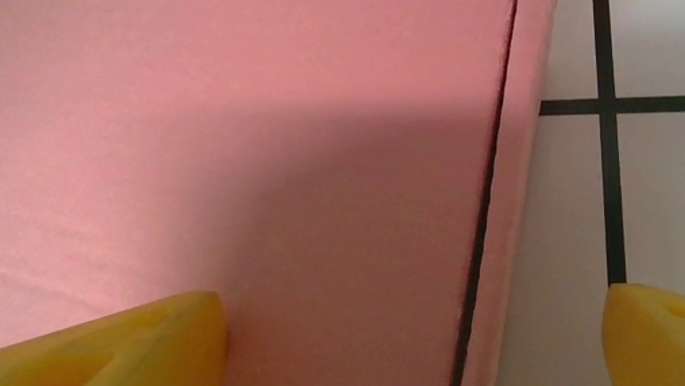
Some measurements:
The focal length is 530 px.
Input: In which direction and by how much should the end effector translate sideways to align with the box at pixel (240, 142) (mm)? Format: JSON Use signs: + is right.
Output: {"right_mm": -34}
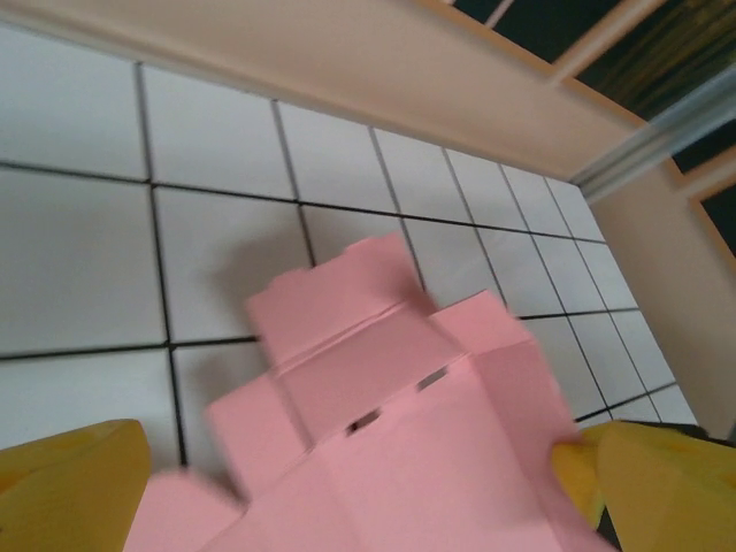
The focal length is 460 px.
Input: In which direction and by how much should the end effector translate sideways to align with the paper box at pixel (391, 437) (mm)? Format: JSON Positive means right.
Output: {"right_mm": 12}
